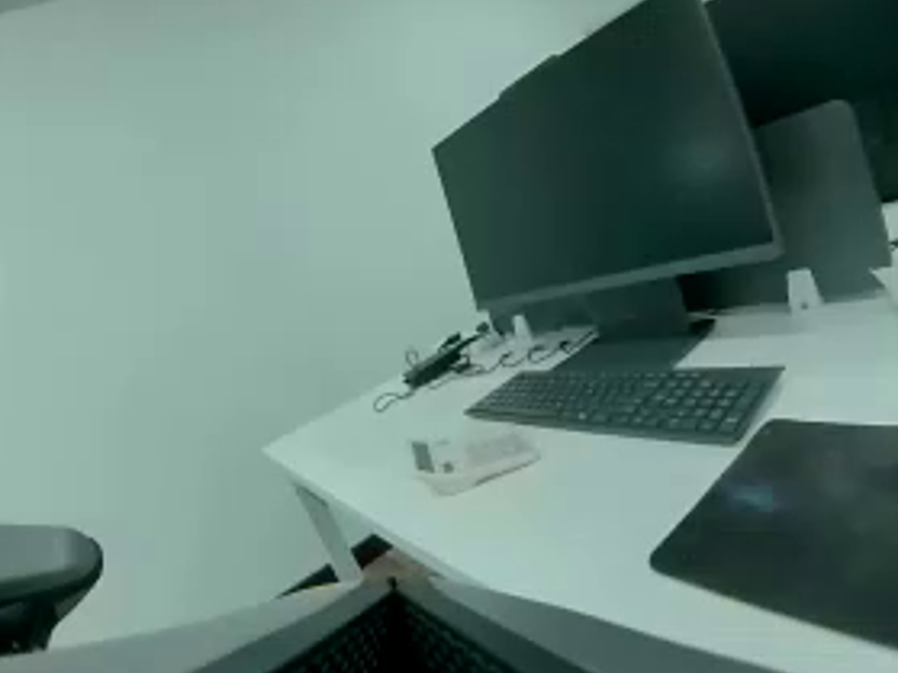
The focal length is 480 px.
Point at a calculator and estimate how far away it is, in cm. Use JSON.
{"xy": [471, 462], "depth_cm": 51.8}
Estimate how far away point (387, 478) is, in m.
0.62
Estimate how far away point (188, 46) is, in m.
1.58
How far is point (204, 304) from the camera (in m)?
1.54
